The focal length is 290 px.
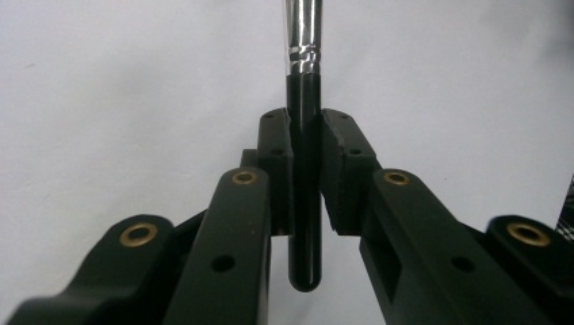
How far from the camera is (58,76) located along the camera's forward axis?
0.173 m

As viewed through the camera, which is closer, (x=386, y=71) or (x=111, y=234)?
(x=111, y=234)

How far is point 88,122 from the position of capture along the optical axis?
0.544ft

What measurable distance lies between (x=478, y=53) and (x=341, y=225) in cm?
22.8

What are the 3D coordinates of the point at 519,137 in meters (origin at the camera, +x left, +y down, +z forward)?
(-0.168, -0.018, 0.211)

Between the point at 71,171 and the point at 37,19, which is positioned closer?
the point at 71,171

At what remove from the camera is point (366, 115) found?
0.197 meters

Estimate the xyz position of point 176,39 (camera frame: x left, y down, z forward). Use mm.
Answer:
(74, -82, 195)

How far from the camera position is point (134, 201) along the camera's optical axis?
0.155 m

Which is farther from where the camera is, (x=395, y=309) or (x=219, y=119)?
(x=219, y=119)

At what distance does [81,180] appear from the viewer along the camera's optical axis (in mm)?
154

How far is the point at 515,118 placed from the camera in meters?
0.217

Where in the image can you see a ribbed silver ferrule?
(302, 34)

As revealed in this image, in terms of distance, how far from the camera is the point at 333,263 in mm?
160

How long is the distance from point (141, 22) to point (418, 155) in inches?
8.05

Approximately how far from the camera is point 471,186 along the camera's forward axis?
0.191 m

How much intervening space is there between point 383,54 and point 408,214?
18.4cm
